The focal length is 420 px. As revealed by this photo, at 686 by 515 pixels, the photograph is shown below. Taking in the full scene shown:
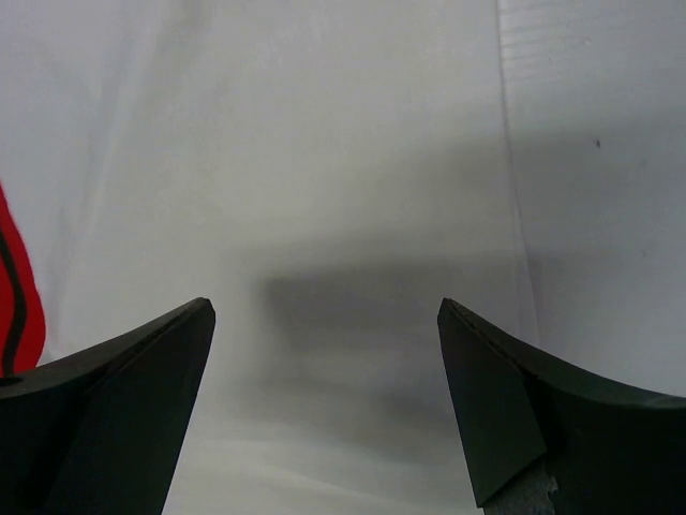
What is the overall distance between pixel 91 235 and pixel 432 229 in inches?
5.86

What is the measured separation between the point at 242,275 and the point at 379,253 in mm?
59

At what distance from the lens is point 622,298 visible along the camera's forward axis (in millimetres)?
154

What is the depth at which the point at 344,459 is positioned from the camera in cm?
20.0

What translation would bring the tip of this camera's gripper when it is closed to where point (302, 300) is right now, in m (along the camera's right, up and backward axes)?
(-0.011, 0.001, -0.028)

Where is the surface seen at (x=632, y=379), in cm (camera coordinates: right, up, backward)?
(11.3, -4.5, -16.2)

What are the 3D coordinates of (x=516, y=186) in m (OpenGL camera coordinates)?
(0.061, 0.028, -0.148)

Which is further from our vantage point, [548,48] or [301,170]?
[301,170]

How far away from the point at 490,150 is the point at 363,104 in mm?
47

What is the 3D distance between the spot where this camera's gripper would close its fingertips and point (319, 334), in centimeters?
3.4

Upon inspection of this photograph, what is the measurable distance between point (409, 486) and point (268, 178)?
0.510 ft

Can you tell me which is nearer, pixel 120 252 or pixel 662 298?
pixel 662 298

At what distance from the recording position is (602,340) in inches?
6.29

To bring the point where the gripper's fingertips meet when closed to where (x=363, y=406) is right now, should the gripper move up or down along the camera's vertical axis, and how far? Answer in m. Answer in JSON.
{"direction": "down", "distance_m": 0.047}

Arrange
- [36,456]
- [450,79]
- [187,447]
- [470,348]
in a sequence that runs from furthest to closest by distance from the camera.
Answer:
1. [187,447]
2. [450,79]
3. [470,348]
4. [36,456]

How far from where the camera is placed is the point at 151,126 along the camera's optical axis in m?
0.165

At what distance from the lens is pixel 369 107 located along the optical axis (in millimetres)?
149

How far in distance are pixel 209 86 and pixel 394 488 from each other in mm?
195

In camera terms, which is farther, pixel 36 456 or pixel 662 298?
pixel 662 298

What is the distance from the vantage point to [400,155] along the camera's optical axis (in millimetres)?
152

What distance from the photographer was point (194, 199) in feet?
0.563

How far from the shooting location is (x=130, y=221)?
0.180 metres

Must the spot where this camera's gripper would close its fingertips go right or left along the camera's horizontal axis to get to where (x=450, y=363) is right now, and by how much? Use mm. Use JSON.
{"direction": "right", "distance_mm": 41}

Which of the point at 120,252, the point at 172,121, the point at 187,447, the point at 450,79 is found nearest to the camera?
the point at 450,79

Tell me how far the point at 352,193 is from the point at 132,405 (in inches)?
4.01

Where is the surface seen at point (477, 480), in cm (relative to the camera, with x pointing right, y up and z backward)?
(3.5, -5.7, -10.9)

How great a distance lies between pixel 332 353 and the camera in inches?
7.20
